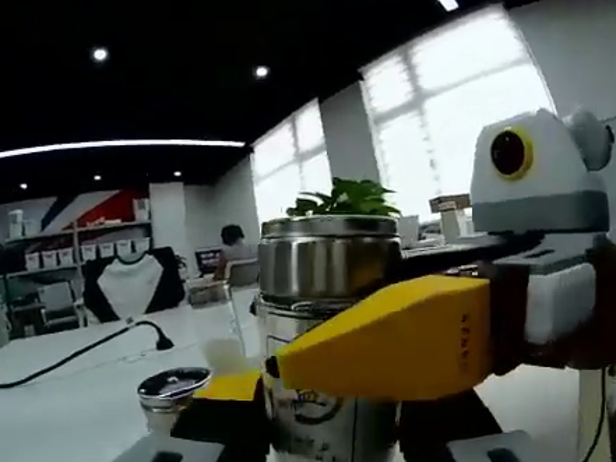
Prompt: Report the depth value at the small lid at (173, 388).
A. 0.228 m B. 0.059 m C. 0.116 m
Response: C

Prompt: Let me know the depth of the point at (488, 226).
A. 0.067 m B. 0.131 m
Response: B

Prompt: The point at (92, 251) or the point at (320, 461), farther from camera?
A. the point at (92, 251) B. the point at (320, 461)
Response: A

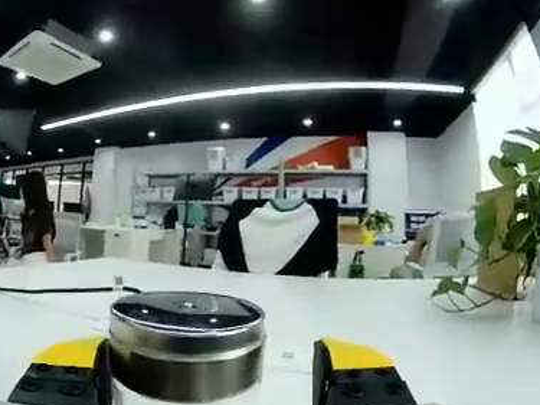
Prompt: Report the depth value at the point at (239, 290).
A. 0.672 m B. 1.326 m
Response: A

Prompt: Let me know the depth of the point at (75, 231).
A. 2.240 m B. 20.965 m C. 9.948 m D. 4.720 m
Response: A

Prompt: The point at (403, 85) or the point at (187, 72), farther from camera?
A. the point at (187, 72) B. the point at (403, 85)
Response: A

